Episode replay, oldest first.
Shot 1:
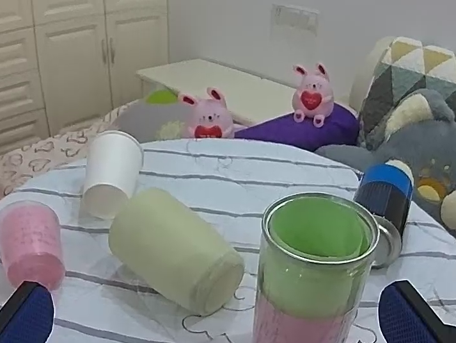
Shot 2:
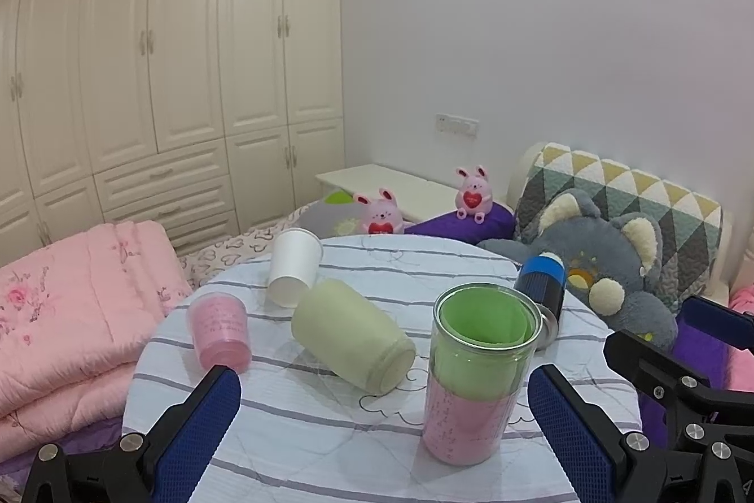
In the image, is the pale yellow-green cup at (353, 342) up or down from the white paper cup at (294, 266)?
Down.
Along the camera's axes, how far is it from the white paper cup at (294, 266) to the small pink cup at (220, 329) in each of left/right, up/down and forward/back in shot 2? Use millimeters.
Left: 49 mm, down: 60 mm, back: 101 mm.
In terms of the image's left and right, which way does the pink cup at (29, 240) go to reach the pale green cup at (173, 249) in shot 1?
Right.
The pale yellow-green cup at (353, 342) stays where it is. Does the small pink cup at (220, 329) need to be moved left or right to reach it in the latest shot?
Right.
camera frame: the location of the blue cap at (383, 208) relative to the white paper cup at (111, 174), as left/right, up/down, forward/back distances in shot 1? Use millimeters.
Right: 270 mm, down: 31 mm, back: 71 mm.
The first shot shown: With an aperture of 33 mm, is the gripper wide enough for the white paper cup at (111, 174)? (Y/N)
N.
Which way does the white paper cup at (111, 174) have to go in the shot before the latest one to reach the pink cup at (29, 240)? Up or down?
Down.
